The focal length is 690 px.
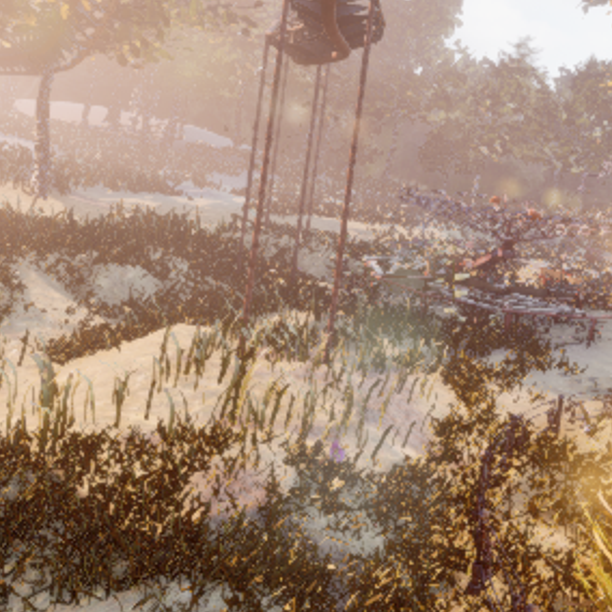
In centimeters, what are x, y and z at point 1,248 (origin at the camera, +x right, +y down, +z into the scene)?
(-862, -195, 2237)

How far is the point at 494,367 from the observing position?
1998 cm

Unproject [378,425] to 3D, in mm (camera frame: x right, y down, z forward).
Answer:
(1600, 2340, 14943)

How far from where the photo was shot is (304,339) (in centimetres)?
1927

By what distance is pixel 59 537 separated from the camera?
10.3m

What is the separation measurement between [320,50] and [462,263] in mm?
13847

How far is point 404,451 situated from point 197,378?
4.33m

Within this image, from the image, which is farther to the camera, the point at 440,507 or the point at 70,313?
the point at 70,313

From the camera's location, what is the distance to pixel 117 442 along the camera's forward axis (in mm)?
12012

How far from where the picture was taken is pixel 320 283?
2934cm

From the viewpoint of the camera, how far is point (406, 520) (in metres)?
12.2

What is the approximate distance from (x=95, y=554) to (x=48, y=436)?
3.28m

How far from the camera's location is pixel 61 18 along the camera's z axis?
96.7 feet

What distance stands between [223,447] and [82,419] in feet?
10.2

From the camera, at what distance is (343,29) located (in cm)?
1796

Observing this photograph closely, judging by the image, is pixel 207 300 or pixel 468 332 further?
pixel 207 300

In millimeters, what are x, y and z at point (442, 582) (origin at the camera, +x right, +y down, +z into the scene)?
(2124, 3953, 10984)

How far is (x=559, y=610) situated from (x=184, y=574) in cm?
510

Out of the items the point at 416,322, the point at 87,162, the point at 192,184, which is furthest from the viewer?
the point at 192,184

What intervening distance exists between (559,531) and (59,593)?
790 cm

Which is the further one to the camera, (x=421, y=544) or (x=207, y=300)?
(x=207, y=300)

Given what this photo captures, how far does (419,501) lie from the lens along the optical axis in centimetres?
1243

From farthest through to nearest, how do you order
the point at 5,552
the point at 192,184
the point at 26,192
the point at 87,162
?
the point at 192,184 → the point at 87,162 → the point at 26,192 → the point at 5,552
